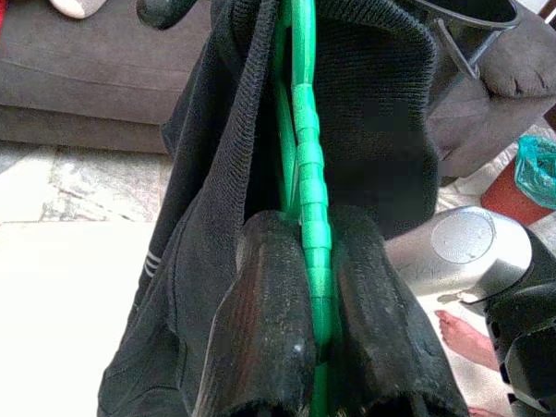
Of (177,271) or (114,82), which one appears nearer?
(177,271)

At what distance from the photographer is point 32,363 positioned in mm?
741

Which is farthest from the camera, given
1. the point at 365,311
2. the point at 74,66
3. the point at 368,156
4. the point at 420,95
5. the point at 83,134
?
the point at 83,134

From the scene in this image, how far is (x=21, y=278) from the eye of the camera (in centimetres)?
82.5

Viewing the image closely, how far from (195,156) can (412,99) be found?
0.084m

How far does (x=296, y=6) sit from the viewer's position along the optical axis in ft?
0.272

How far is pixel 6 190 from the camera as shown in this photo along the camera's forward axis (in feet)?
3.055

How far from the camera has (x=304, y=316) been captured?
0.198ft

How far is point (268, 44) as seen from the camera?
0.085 metres

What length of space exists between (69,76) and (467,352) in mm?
1066

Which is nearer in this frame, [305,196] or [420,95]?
[305,196]

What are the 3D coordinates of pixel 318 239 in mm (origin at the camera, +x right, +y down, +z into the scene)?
(8, 6, 73)

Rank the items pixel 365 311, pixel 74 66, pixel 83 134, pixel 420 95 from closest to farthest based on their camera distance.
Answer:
1. pixel 365 311
2. pixel 420 95
3. pixel 74 66
4. pixel 83 134

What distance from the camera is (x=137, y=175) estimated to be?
3.440 feet

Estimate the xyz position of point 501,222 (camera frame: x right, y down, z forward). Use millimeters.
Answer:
(199, 12, 334)

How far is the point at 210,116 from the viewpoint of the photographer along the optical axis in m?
0.136

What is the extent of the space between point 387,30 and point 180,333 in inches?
5.89

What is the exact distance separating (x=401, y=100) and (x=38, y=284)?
3.064ft

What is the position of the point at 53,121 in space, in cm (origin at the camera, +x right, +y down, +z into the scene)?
(-52.8, -20.4, 87.8)

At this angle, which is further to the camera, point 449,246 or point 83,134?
point 83,134

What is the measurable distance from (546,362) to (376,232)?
303mm

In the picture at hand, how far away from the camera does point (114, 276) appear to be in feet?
2.870

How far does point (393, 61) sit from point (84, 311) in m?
0.888
